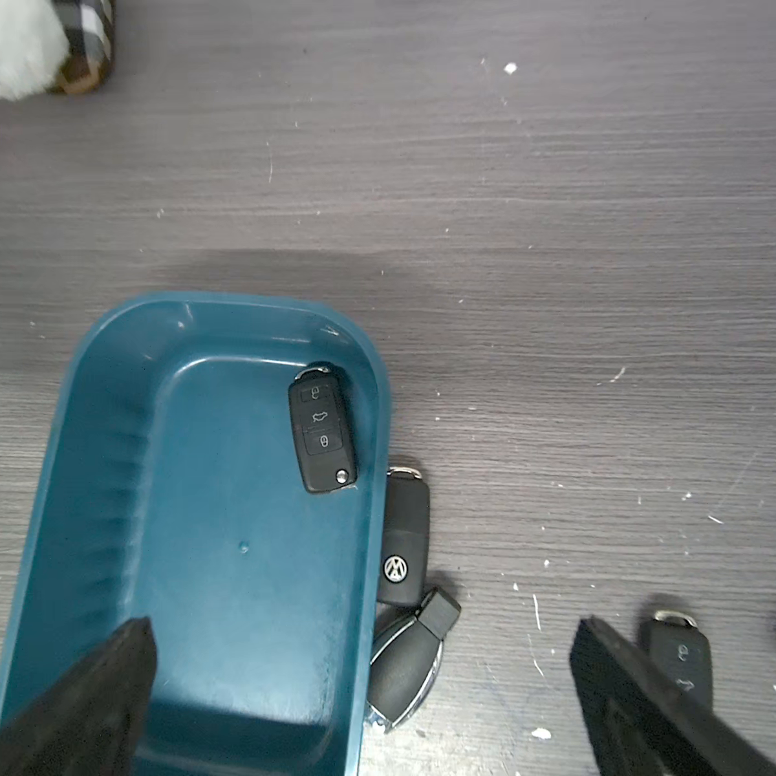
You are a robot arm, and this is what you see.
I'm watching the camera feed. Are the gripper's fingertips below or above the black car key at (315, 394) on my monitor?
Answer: below
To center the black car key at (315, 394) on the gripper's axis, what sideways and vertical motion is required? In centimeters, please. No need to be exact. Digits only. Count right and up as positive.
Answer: [-4, -3]
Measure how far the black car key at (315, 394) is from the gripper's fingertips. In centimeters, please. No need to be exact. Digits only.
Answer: 17
